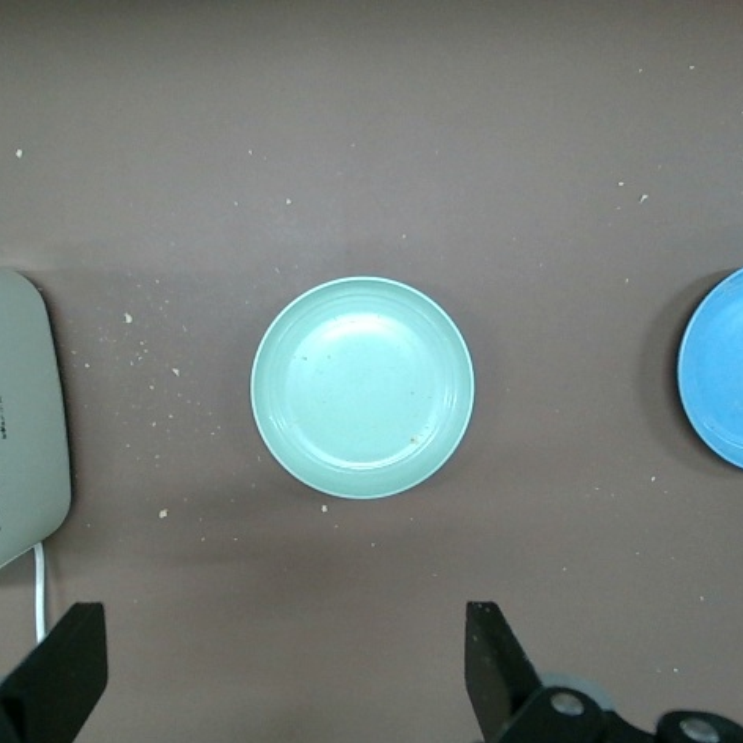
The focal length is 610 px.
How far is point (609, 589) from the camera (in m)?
0.580
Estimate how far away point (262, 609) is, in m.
0.580
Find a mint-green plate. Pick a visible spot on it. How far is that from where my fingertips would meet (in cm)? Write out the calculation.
Where the fingertips would meet: at (287, 614), depth ~ 16.4 cm
Mint-green plate: at (361, 373), depth ~ 55.9 cm
Forward = object depth - fingertip depth = 55.9 - 16.4 = 39.5 cm
Right of the fingertips ~ 4.2 cm
Down from the fingertips ~ -7.2 cm
Total distance = sqrt(forward**2 + right**2 + down**2) = sqrt(39.5**2 + 4.2**2 + (-7.2)**2) = 40.4 cm
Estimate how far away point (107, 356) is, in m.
0.562
